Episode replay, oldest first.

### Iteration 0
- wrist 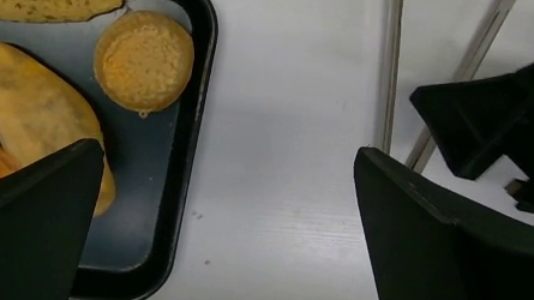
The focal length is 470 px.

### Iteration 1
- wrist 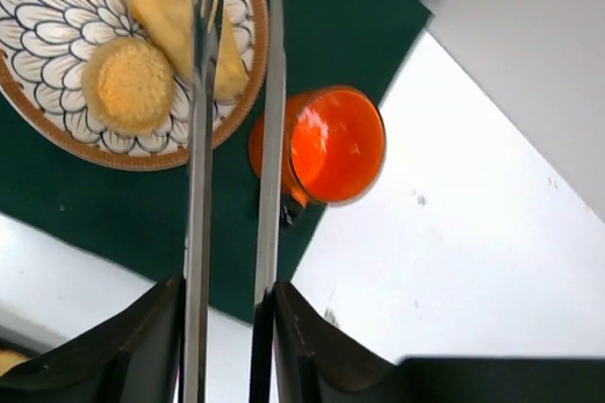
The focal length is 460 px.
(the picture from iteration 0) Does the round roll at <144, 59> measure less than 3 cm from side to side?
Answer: no
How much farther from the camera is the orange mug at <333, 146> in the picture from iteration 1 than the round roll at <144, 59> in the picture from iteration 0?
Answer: 11.4 cm
